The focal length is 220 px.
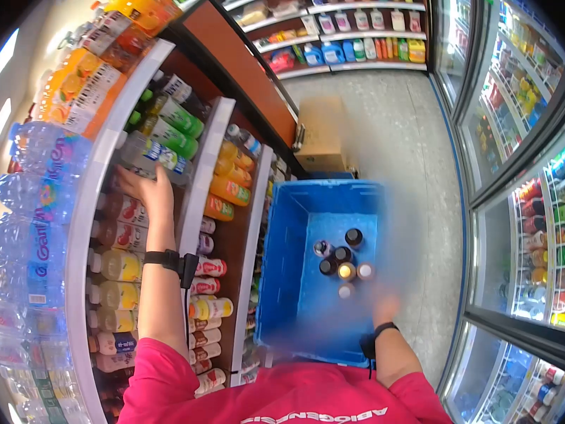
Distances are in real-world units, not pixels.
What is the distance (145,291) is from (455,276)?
5.051 ft

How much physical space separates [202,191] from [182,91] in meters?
0.279

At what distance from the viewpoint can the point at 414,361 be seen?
27.2 cm

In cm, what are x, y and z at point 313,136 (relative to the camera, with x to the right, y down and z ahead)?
(14.1, -35.4, 96.7)

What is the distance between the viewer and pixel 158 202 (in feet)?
1.155

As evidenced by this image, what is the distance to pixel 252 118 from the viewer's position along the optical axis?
2.357 feet

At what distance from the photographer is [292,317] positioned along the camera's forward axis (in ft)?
2.916

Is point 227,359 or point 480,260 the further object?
point 480,260

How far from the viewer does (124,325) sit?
35.5 cm

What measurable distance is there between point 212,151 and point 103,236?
1.159ft

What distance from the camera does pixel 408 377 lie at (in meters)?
0.234

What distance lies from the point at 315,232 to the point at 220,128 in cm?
64.0

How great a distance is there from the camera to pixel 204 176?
52.6 centimetres

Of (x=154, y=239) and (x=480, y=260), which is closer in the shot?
(x=154, y=239)

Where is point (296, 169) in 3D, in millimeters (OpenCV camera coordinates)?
(71, -218, 1096)

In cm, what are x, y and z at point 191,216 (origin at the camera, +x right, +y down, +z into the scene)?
(-22.2, 0.7, 50.2)

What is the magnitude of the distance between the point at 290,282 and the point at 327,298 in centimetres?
19.3

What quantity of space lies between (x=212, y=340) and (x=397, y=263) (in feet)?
3.609

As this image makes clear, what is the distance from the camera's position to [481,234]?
33.54 inches

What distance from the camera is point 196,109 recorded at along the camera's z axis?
21.05 inches

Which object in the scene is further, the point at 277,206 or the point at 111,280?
the point at 277,206

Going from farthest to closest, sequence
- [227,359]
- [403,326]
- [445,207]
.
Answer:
[445,207] → [403,326] → [227,359]

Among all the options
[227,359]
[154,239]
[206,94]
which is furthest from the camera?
[227,359]
